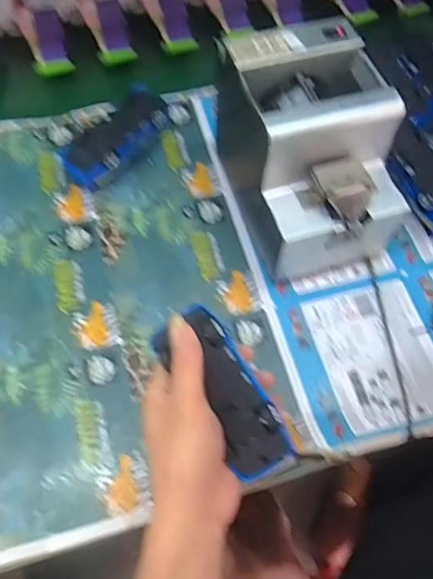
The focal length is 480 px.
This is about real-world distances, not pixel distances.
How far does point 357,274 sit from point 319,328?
0.075 meters

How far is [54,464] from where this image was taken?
397 mm

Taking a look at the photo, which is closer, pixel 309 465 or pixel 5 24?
pixel 309 465

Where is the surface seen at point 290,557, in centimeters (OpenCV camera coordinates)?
(12.1, 43.6, 78.3)

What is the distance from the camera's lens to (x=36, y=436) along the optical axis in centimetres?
40.8

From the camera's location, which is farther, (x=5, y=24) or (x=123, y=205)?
(x=5, y=24)

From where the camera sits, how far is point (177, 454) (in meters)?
0.309

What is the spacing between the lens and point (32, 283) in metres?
0.474

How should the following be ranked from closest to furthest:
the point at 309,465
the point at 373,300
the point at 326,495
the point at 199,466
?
the point at 199,466 → the point at 309,465 → the point at 373,300 → the point at 326,495

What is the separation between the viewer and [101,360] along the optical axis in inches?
17.32

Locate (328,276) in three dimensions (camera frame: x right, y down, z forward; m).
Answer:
(0.114, -0.014, 0.488)

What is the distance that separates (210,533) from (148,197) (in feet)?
1.127

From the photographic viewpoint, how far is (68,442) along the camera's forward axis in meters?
0.405

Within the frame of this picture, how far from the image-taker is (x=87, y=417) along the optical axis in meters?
0.415

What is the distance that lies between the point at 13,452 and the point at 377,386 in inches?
12.66

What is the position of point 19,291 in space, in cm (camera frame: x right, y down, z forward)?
(-19.2, 0.2, 47.0)

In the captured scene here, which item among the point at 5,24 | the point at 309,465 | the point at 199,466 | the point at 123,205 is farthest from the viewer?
the point at 5,24

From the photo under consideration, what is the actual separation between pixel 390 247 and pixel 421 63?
25.4 centimetres

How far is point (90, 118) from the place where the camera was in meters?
0.575

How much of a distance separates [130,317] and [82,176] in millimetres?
166

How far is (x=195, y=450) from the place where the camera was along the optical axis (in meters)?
0.314

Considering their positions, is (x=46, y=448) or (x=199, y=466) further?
(x=46, y=448)

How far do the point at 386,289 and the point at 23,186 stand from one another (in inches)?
15.68
